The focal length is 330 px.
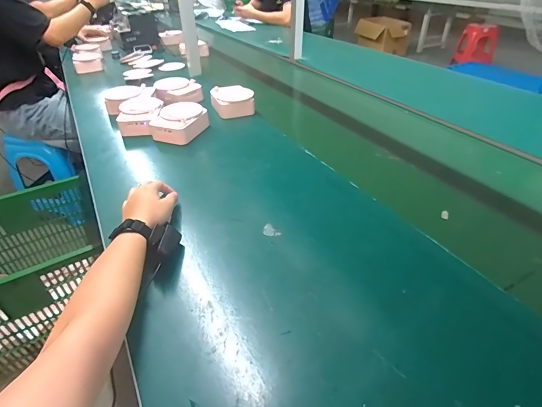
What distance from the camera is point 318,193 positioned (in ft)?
1.981

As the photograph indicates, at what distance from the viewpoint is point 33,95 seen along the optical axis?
1.457m

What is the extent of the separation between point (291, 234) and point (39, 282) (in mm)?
881

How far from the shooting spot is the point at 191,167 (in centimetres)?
74.5

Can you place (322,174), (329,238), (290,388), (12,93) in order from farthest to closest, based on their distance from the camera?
(12,93), (322,174), (329,238), (290,388)

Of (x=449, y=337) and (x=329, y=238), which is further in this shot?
(x=329, y=238)

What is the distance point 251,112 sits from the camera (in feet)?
2.965

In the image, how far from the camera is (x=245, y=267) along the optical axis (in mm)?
471

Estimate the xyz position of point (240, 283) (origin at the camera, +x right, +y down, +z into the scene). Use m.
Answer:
(-0.041, 0.109, 0.448)

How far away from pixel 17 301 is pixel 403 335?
108.4 centimetres

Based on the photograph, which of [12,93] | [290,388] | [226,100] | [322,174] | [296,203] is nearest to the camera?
[290,388]

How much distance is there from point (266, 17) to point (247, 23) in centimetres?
13.1

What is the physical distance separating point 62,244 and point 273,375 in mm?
1399

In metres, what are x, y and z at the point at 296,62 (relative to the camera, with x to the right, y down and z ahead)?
(0.106, -0.594, 1.386)

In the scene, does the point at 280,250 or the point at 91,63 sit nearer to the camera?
the point at 280,250

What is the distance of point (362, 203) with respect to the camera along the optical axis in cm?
57.6

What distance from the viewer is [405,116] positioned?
0.958 meters

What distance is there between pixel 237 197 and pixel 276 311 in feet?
0.806

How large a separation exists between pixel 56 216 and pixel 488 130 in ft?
5.741

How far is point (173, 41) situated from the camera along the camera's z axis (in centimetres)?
164.0

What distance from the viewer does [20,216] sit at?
4.148 feet

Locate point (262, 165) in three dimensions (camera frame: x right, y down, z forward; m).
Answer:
(-0.018, -0.080, 0.691)

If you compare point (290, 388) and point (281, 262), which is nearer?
point (290, 388)
